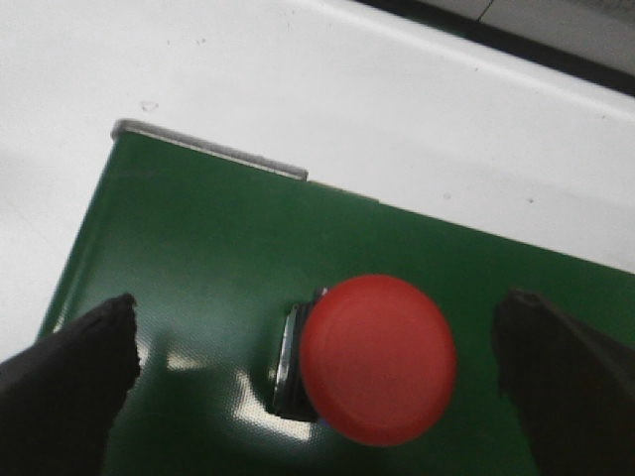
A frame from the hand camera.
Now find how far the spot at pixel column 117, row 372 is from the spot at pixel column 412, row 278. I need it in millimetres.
Roughly 131 millimeters in a straight line.
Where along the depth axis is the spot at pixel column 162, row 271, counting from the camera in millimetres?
It's roughly 180 millimeters from the lens.
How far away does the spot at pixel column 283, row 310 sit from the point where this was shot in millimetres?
It's about 184 millimeters away.
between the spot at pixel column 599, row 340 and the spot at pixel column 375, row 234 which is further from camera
I think the spot at pixel column 375, row 234.
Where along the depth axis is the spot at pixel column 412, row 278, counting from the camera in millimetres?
Close to 198 millimeters.
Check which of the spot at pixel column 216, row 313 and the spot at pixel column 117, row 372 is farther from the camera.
It would be the spot at pixel column 216, row 313.
